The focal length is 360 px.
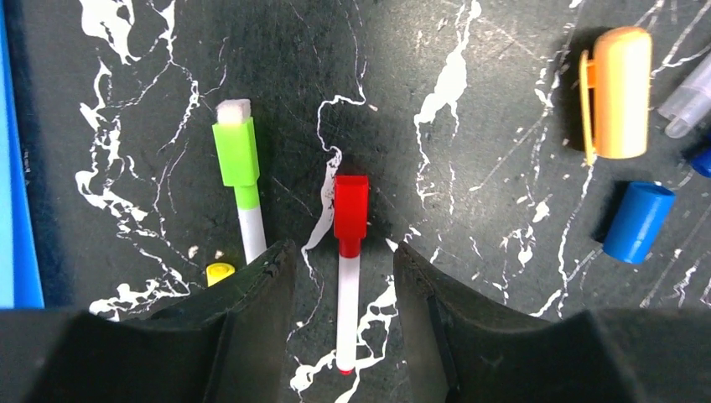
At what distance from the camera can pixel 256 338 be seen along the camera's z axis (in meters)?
0.086

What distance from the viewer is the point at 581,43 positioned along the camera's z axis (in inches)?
5.01

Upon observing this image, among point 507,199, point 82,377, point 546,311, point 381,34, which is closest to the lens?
point 82,377

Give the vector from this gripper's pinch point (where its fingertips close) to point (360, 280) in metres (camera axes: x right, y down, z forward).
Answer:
(0.008, 0.017, 0.020)

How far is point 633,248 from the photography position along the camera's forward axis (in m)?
0.145

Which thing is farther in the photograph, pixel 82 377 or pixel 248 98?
pixel 248 98

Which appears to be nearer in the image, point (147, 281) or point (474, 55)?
point (474, 55)

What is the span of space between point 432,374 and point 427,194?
0.084 metres

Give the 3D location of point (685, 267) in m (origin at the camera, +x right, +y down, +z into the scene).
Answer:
(0.156, 0.029, 0.165)

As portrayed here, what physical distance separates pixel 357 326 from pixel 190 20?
14.9 cm

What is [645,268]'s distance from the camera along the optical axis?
166 mm

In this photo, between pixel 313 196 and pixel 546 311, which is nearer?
pixel 313 196

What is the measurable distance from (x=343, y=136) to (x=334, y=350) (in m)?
0.112

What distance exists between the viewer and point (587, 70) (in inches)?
4.77

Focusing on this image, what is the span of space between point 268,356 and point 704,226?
0.189 metres

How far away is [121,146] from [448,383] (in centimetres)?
14.6

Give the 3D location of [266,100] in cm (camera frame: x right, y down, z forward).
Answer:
(-3.1, -3.9, 13.6)

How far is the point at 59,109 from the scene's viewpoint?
0.454 ft

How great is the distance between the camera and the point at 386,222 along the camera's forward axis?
0.515 ft

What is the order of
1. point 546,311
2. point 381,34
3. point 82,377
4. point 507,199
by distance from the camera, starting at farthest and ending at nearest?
point 546,311 → point 507,199 → point 381,34 → point 82,377

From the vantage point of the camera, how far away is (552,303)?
0.174m

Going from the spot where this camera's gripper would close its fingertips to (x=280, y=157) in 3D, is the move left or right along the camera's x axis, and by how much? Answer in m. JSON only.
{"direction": "left", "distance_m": 0.025}

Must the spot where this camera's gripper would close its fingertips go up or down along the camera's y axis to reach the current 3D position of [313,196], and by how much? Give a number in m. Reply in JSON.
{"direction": "up", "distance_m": 0.021}

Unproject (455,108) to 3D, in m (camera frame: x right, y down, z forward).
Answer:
(0.040, -0.036, 0.137)

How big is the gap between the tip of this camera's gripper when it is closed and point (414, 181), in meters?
0.040

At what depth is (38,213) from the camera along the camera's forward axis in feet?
0.514

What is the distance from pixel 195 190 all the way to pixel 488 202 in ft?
0.405
